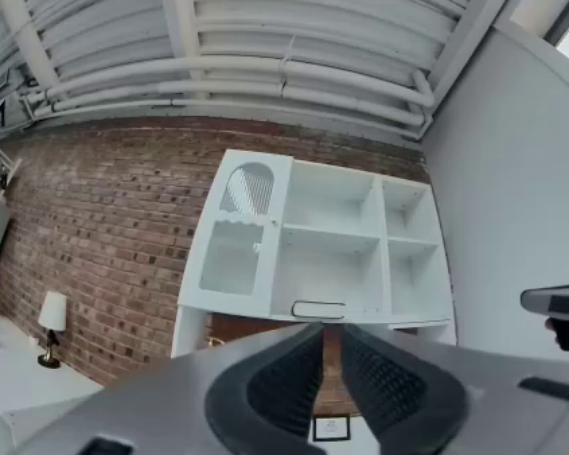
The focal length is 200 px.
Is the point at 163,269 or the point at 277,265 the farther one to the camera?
the point at 163,269

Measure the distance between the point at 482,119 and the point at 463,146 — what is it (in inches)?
8.45

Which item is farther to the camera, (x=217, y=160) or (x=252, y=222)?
(x=217, y=160)

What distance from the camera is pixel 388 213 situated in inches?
41.29

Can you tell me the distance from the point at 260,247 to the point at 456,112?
1.563 meters

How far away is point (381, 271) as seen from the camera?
69.0 centimetres

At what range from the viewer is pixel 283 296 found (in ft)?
2.895

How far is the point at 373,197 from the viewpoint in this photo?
86.7 cm

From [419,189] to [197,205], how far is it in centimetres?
120.1

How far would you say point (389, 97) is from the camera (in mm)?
1169

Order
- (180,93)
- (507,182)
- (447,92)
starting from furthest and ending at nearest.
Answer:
1. (180,93)
2. (447,92)
3. (507,182)

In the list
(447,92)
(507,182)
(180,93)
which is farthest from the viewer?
(180,93)

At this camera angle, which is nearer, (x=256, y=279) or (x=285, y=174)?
(x=256, y=279)

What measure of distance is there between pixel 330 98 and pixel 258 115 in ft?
1.876

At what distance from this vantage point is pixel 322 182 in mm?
960

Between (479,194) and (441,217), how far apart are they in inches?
13.12

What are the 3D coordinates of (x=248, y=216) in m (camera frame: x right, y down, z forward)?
(-0.132, -0.041, 0.752)

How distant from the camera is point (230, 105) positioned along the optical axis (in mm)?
1338

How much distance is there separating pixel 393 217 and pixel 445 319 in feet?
2.044

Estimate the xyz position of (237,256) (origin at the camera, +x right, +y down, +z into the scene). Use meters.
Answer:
(-0.161, 0.098, 0.700)

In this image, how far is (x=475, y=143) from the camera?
0.827m

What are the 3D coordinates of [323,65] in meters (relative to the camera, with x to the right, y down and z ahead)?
(0.229, -1.183, 1.223)

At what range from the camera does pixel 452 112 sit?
1.016 m
